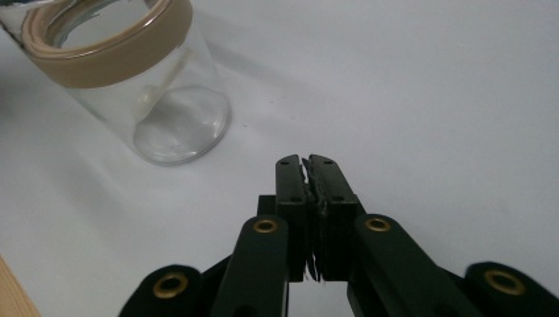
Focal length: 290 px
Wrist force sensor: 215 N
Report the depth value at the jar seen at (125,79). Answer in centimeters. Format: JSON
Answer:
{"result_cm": 12.7}
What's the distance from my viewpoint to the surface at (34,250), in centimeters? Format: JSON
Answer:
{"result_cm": 17.5}
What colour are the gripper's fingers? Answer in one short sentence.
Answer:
The gripper's fingers are black.
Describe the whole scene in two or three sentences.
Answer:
A black gripper with brass-coloured rings at its joints reaches in from the bottom, its two fingertips close together. A clear jar with a tan band around its rim stands on a white surface at the upper left. The rest of the surface is mostly empty.
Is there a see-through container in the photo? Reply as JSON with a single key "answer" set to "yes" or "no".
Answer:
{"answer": "yes"}
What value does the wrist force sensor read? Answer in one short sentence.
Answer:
The wrist force sensor reads 215 N.
